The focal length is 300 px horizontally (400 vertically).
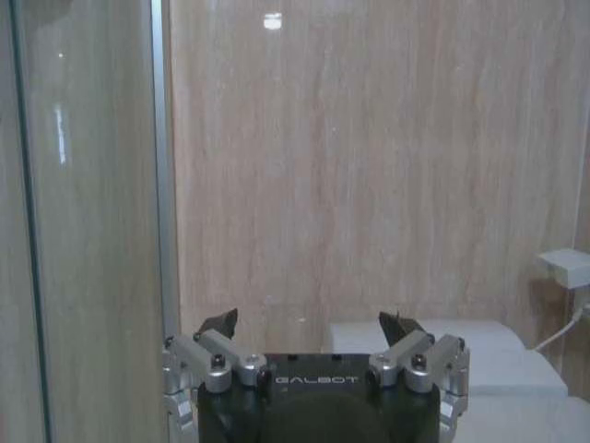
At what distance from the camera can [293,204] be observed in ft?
2.504

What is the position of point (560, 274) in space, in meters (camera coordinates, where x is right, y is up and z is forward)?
(0.608, -0.078, 0.679)

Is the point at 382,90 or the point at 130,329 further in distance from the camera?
the point at 382,90

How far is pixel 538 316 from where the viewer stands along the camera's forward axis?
32.00 inches

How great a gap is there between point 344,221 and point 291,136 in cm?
21.1

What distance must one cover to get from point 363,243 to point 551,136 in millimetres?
532

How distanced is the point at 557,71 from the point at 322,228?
66.9cm

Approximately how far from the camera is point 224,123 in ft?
2.445

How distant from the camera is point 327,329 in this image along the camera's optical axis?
2.510 ft

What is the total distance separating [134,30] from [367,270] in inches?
26.91

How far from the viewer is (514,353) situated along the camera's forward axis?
583 mm

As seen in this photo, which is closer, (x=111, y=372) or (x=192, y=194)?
(x=111, y=372)

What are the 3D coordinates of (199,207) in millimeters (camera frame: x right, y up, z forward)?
(-247, 41, 762)

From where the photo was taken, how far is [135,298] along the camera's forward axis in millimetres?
650

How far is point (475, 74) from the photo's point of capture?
0.741 metres

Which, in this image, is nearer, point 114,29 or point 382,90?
point 114,29

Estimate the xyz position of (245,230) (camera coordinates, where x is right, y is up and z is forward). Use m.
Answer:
(-0.130, -0.003, 0.767)

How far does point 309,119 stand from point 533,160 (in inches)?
23.28

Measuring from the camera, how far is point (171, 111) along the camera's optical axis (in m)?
0.726

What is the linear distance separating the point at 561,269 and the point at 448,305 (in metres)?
0.250

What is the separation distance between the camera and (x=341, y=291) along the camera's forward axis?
0.789 m
